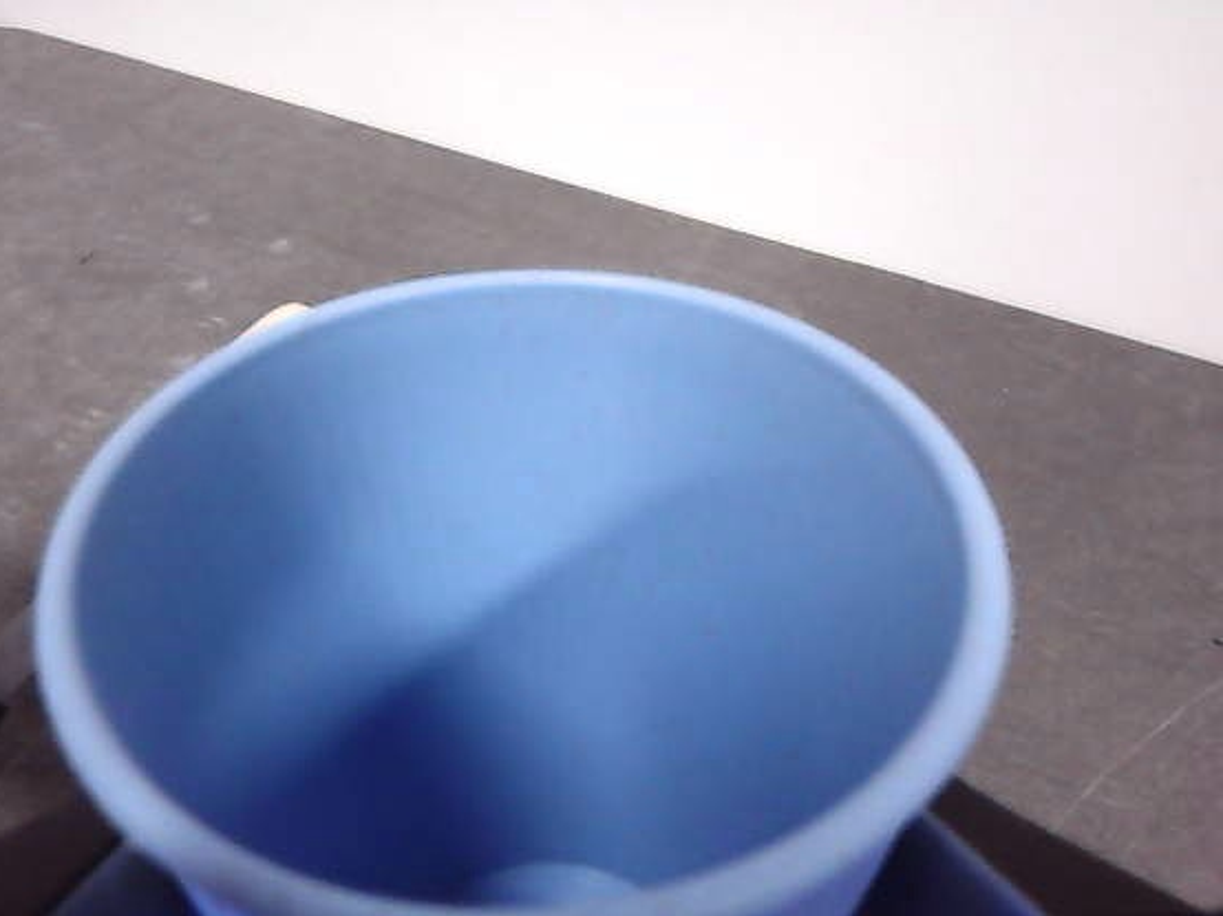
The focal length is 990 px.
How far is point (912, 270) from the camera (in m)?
0.718
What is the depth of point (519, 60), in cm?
72.4
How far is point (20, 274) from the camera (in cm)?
61.8
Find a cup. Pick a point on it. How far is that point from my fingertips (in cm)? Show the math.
Where the fingertips would meet: at (533, 718), depth ~ 13.4 cm
Cup: at (508, 623), depth ~ 13.5 cm
Forward = object depth - fingertip depth = 13.5 - 13.4 = 0.1 cm
Right of the fingertips ~ -0.3 cm
Down from the fingertips ~ -1.3 cm
Distance = sqrt(forward**2 + right**2 + down**2) = sqrt(0.1**2 + (-0.3)**2 + (-1.3)**2) = 1.3 cm
